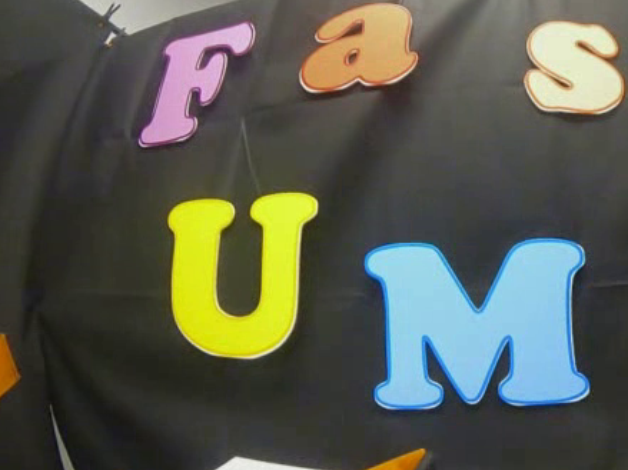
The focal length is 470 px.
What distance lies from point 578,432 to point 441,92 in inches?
25.79

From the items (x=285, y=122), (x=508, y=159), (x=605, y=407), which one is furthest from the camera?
(x=285, y=122)

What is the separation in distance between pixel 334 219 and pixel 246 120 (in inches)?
11.58

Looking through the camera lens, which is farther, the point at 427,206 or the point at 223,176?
the point at 223,176

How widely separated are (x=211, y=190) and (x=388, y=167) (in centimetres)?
33.3

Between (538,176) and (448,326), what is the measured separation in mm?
291

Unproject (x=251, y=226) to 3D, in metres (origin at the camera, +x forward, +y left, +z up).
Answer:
(0.785, 0.111, 0.017)

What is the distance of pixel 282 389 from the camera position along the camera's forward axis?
0.716 m

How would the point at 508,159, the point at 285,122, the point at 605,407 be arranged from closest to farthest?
the point at 605,407 → the point at 508,159 → the point at 285,122

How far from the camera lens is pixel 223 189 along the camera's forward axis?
81.8 cm

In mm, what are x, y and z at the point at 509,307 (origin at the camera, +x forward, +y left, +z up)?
(595, -276, -119)

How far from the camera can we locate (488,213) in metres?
0.635

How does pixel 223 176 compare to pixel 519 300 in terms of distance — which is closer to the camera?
pixel 519 300

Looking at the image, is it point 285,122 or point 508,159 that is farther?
point 285,122

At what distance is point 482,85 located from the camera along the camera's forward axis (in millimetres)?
687

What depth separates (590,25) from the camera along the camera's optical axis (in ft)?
2.113

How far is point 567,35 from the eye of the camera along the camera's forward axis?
2.145 feet

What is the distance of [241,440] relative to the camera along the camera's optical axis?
2.408ft

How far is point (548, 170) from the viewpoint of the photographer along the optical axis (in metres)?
0.611

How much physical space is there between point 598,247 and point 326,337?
444mm

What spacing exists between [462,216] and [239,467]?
557 mm

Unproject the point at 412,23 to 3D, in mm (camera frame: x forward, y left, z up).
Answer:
(774, -139, 452)

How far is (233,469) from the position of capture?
61.0cm
